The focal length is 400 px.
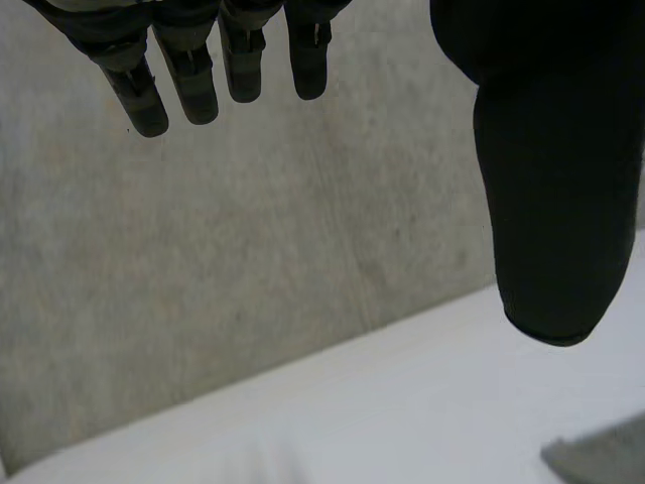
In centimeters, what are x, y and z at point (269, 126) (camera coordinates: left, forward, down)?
(8.6, 63.1, -19.0)

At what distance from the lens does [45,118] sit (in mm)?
542

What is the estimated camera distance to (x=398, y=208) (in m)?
0.707

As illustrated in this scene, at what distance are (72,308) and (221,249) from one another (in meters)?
0.226

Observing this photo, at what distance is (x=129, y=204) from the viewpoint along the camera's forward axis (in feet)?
1.903

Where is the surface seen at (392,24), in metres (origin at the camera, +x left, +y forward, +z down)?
(-0.120, 0.681, -0.383)

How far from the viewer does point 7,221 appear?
53.8 cm

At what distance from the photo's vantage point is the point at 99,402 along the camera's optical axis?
584mm

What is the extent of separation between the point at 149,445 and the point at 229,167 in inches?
15.40

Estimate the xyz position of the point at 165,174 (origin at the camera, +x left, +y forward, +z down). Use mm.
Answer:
(236, 591, -106)

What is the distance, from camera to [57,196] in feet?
1.814

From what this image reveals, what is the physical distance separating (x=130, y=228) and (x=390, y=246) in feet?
1.394

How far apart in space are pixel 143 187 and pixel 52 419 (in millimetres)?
362

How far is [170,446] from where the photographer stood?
428mm

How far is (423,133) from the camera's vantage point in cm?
71.2

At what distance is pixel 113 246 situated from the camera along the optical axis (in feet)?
1.896

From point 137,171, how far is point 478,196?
1.960 feet

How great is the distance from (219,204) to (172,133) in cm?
12.4
